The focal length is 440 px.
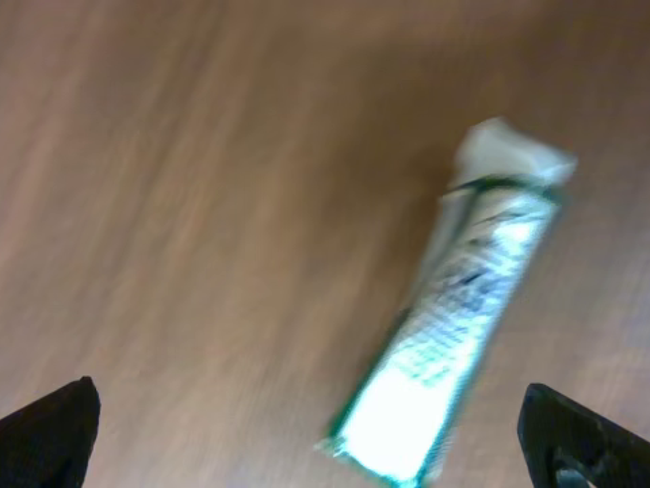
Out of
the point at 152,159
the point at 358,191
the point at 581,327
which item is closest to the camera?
the point at 581,327

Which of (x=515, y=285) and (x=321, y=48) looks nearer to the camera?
(x=515, y=285)

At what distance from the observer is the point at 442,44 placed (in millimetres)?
167

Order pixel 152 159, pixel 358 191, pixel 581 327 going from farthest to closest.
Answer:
pixel 152 159, pixel 358 191, pixel 581 327

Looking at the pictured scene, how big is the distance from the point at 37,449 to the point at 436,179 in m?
0.138

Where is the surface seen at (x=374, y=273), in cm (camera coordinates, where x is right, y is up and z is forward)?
(1.8, -1.1, 16.1)

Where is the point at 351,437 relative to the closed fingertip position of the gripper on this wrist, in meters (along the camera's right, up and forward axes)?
(0.012, -0.028, 0.048)

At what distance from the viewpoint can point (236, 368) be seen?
0.550ft

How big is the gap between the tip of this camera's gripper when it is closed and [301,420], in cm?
7.0

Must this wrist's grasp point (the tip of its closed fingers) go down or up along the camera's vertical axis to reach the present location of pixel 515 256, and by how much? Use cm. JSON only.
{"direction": "up", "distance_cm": 3.1}

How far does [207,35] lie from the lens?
0.637ft

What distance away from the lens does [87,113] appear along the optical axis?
8.04 inches

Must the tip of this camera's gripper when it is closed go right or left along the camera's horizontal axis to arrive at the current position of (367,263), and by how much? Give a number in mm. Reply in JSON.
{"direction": "right", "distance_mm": 19}

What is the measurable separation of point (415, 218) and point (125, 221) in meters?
0.124

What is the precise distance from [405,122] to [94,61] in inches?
6.09

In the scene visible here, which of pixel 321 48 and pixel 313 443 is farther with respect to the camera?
pixel 321 48

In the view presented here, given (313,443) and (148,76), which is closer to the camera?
(313,443)

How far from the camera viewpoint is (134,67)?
0.201 meters

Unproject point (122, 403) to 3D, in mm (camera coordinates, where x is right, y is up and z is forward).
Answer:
(-84, -66, 177)

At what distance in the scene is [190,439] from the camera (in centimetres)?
16.8

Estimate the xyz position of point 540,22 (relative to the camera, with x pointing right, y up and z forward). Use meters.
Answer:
(0.078, 0.080, 0.160)

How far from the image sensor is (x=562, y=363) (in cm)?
14.1

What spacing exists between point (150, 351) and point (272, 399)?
56mm

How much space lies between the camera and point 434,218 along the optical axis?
0.159 m

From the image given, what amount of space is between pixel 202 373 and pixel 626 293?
0.493 ft

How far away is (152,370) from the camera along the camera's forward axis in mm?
176

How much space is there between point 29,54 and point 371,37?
0.178 metres
